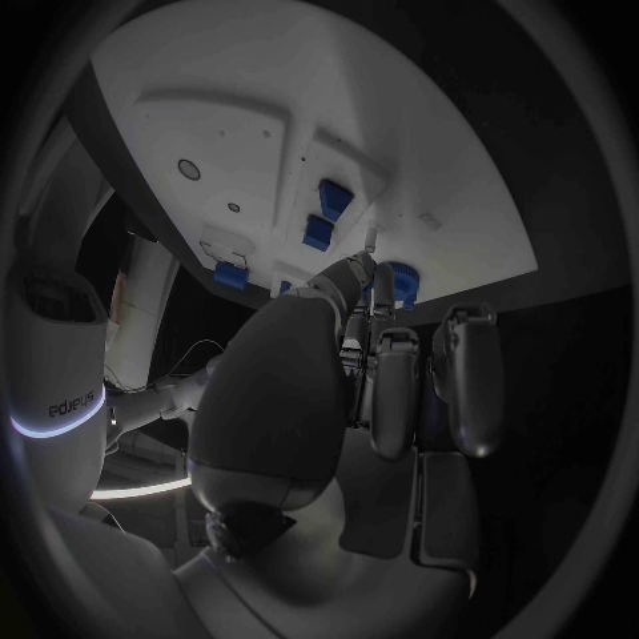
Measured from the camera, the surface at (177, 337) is 151.0 centimeters away.
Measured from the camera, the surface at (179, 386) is 46.0 centimeters away.
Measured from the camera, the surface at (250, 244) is 22.8 centimeters away.
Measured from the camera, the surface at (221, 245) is 20.8 centimeters away.
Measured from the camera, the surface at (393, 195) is 11.3 centimeters away.
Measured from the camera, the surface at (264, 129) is 7.9 centimeters away.
